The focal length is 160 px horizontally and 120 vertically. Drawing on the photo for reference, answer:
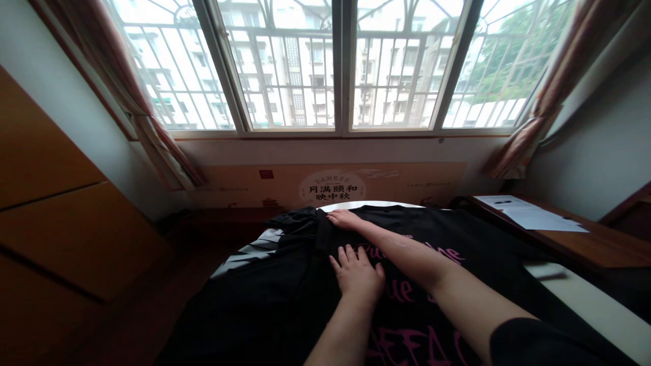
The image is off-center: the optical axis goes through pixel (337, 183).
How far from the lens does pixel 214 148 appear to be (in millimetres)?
1233

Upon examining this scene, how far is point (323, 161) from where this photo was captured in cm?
129.3

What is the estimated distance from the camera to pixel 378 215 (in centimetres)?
60.9

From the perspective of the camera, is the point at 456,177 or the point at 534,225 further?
the point at 456,177

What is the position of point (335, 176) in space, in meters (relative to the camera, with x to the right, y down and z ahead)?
(-0.016, -0.078, 1.367)

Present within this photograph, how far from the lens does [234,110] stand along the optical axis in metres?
1.078

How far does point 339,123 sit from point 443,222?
1.044 m

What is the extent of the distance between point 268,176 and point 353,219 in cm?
108.8

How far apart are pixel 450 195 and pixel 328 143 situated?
4.322 ft

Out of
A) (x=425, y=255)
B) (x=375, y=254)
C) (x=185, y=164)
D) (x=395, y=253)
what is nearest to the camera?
(x=425, y=255)

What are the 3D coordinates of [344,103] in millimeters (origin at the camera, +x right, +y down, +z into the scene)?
(49, -744, 1129)

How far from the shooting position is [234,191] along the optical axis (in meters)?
1.429

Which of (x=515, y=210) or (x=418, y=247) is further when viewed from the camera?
(x=515, y=210)

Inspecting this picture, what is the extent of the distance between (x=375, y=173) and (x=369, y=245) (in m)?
1.020

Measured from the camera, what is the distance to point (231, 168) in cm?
130.4

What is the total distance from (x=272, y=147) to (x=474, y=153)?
5.377ft

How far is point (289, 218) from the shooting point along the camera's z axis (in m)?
0.491

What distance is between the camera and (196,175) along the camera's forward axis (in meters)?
1.289

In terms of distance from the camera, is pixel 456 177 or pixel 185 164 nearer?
pixel 185 164

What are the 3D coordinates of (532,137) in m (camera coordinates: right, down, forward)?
(1.405, -0.442, 1.166)

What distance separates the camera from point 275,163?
1.289 m

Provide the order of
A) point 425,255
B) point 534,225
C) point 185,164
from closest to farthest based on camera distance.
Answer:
point 425,255 → point 534,225 → point 185,164

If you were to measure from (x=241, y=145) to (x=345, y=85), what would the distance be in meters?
0.933
